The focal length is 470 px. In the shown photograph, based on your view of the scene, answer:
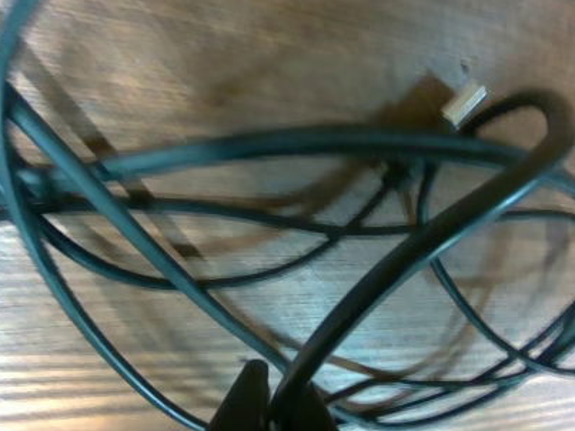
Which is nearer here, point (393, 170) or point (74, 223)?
point (74, 223)

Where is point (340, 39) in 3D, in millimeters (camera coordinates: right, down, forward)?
(13, -42, 111)

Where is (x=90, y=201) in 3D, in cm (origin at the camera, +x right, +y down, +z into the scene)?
(-4.5, -0.3, 10.5)

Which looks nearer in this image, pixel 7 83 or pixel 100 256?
pixel 7 83

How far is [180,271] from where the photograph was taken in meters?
0.118

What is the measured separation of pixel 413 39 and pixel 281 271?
72 mm

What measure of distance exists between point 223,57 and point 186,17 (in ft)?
0.037

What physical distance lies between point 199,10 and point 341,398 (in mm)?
139

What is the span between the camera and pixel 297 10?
10.4 centimetres

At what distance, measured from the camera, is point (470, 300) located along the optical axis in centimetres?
17.5

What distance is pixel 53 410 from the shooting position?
0.125 meters

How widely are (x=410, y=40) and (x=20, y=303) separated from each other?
11.6 centimetres

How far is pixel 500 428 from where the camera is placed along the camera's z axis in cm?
22.9

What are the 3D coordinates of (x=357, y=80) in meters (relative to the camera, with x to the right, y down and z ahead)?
(0.018, -0.034, 0.117)

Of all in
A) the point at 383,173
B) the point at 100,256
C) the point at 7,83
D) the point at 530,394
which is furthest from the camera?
the point at 530,394

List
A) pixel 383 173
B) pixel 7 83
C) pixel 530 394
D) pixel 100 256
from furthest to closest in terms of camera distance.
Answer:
pixel 530 394
pixel 383 173
pixel 100 256
pixel 7 83

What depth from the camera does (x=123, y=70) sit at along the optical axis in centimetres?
9.6

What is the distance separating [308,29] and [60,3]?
52 millimetres

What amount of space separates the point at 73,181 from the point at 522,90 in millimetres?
127

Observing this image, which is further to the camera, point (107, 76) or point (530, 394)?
point (530, 394)

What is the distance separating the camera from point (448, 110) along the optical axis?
0.132 meters

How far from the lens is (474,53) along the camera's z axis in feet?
0.417

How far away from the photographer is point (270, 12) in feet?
0.335
